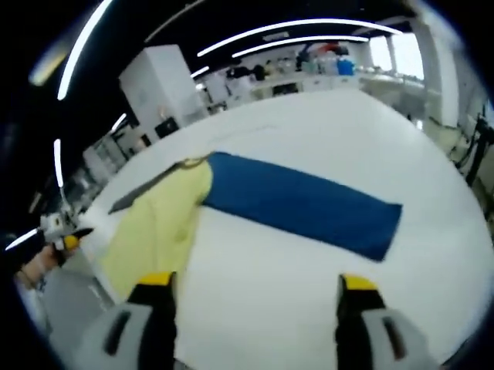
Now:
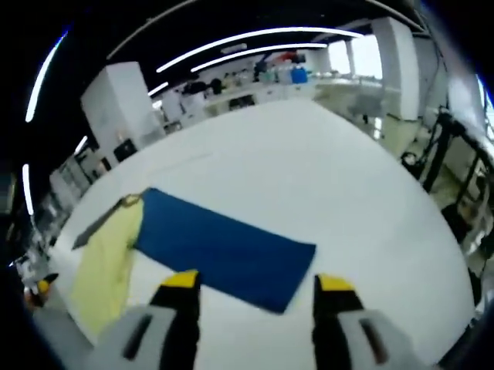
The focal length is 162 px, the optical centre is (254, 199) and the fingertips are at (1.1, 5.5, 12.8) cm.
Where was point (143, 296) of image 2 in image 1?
[216, 251]
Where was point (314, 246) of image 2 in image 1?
[400, 206]
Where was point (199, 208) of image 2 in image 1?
[279, 167]
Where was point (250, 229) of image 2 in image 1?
[336, 186]
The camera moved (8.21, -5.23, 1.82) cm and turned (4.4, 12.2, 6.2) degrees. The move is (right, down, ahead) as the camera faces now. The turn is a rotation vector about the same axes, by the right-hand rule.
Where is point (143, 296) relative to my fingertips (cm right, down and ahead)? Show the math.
Same point in image 1: (216, 251)
Lens distortion: too large to triangulate
Depth ~ 17.0 cm
Right of the camera ~ -16.7 cm
Down from the camera ~ 14.7 cm
From the fingertips = (right, down, depth) - fingertips = (-16.7, 14.7, 17.0) - (1.1, 5.5, 12.8) = (-17.8, 9.2, 4.2) cm
Is that point where the fingertips would close? no
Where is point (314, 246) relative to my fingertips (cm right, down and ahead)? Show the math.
Same point in image 1: (400, 206)
Lens distortion: too large to triangulate
Depth ~ 17.7 cm
Right of the camera ~ 7.1 cm
Down from the camera ~ 5.6 cm
From the fingertips = (right, down, depth) - fingertips = (7.1, 5.6, 17.7) - (1.1, 5.5, 12.8) = (6.0, 0.1, 4.9) cm
Is that point where the fingertips would close? no
